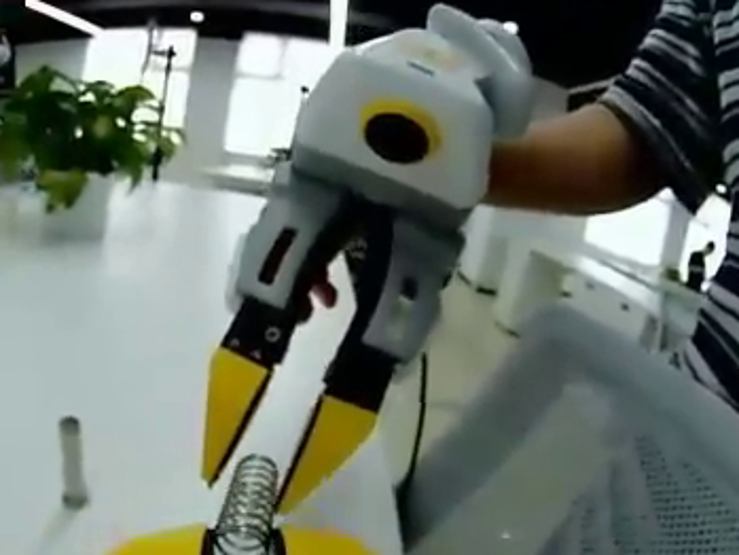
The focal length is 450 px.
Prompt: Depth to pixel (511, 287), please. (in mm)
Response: Approx. 3707 millimeters

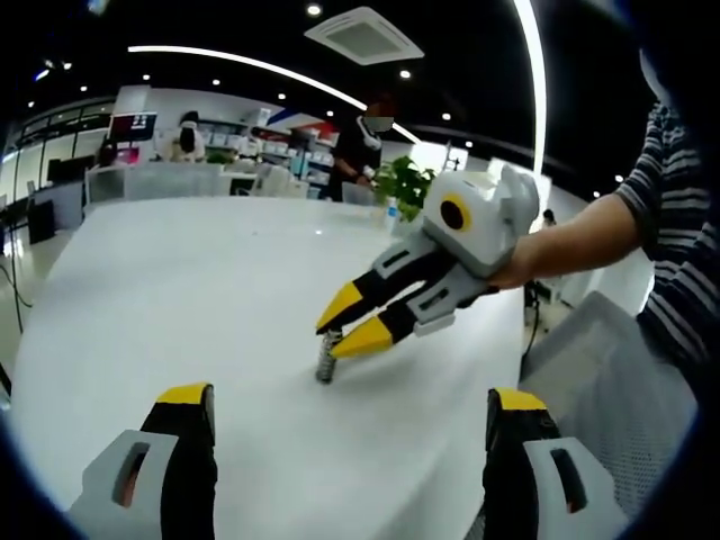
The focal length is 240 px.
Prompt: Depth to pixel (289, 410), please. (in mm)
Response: Approx. 162 millimeters

